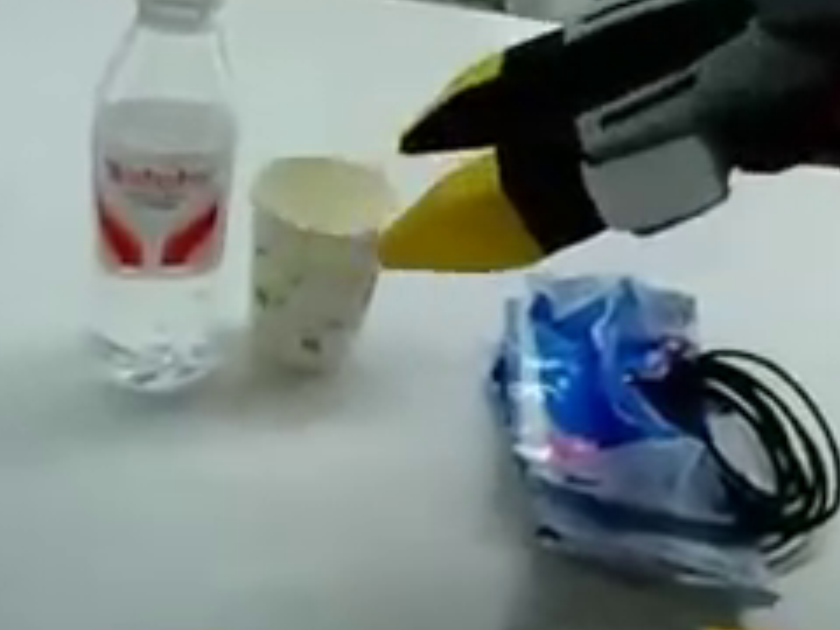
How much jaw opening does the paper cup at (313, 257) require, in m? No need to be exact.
Close to 0.05 m.

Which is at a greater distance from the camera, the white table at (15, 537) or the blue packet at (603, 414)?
the blue packet

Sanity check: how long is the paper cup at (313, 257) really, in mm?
Around 100 mm, longest side.

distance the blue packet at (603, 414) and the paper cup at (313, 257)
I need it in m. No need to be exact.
Close to 0.14 m.

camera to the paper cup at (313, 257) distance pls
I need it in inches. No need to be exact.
It's about 11 in away.

